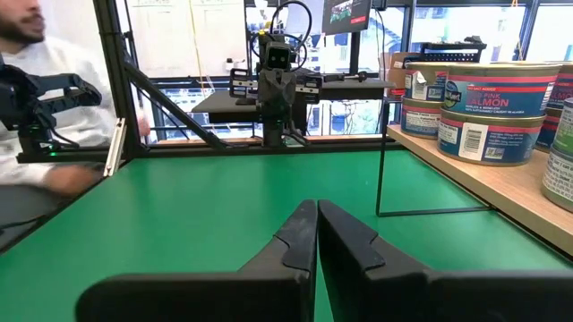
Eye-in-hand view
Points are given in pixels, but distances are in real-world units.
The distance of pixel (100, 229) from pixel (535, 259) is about 603 mm.
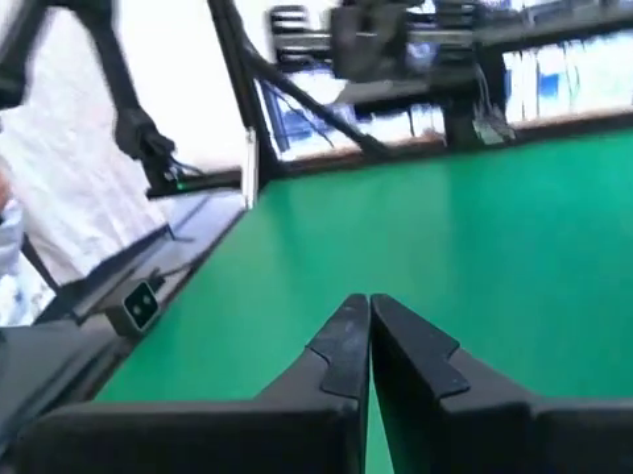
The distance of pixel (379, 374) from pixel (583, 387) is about 269 mm.
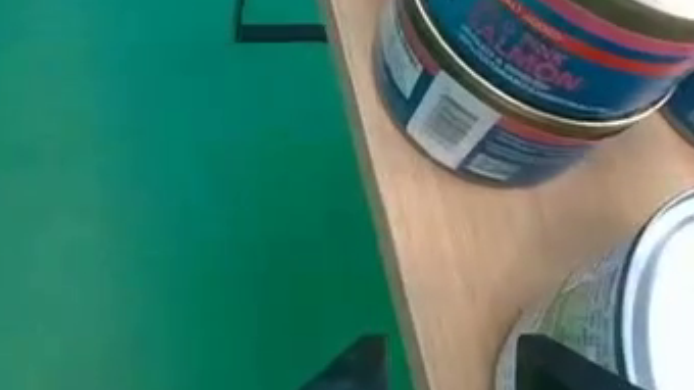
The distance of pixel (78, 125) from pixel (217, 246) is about 89 mm.
